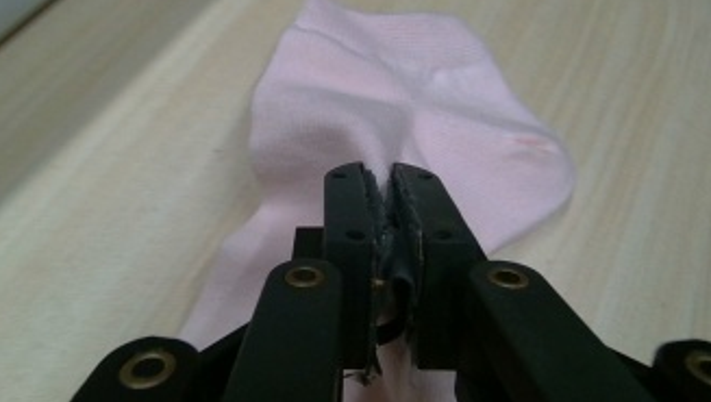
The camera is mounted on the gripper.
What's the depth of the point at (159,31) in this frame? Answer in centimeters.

15.9

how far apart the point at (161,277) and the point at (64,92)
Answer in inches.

2.8

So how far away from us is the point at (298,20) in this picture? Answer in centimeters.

16.4

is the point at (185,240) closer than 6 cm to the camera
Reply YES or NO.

NO.

